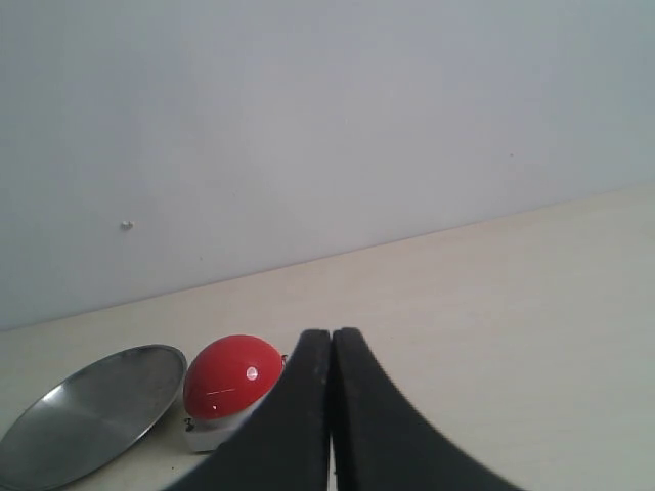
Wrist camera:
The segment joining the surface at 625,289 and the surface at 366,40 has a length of thirty-seven centimetres.
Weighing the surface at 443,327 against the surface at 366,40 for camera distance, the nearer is the surface at 443,327.
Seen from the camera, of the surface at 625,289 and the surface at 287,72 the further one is the surface at 287,72.
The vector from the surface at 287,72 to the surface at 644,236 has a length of forty-three centimetres.
